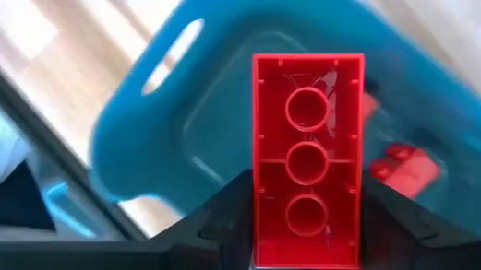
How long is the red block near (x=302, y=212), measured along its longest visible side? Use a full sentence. From one end to the other, the red block near (x=302, y=212) is roughly 0.061 meters.
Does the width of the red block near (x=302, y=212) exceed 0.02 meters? Yep
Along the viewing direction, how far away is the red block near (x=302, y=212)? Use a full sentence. The distance from the camera to the red block near (x=302, y=212) is 0.091 meters.
